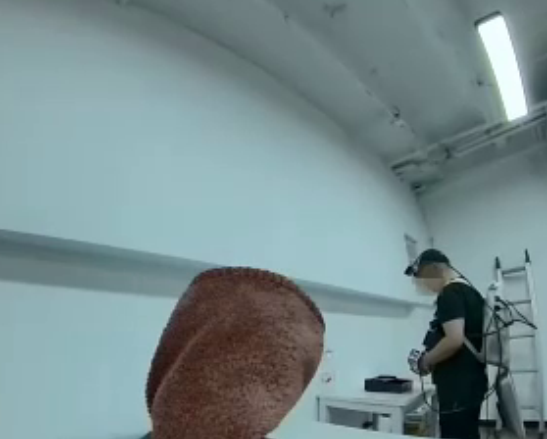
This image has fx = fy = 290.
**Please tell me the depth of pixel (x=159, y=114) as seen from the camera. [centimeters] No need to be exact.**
142 centimeters

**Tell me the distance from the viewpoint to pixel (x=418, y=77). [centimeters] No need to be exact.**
265 centimeters

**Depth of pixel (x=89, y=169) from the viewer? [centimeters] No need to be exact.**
105 centimeters

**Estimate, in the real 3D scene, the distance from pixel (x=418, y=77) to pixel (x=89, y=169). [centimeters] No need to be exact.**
280 centimeters

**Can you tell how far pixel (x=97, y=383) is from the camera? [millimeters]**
848 millimeters

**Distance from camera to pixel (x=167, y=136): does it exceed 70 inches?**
no

